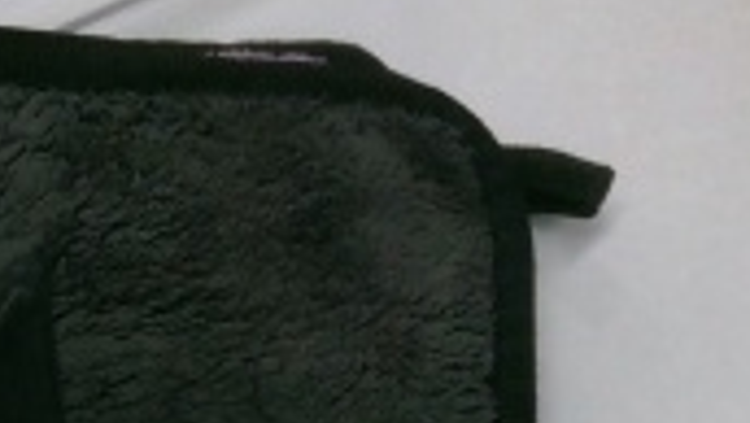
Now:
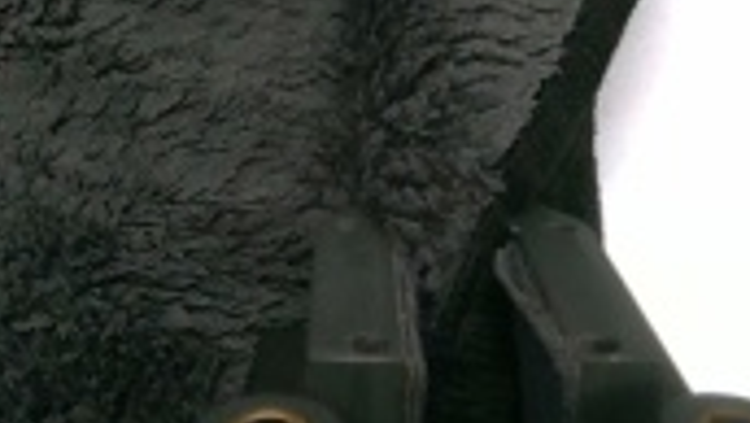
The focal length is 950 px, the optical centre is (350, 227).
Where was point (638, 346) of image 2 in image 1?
on the gripper
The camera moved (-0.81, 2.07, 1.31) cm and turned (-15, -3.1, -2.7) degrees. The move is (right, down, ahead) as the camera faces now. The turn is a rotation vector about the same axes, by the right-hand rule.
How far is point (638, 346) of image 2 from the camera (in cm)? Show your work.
Same point in image 1: it moves with the camera, so can't triangulate
Depth ≈ 7.4 cm
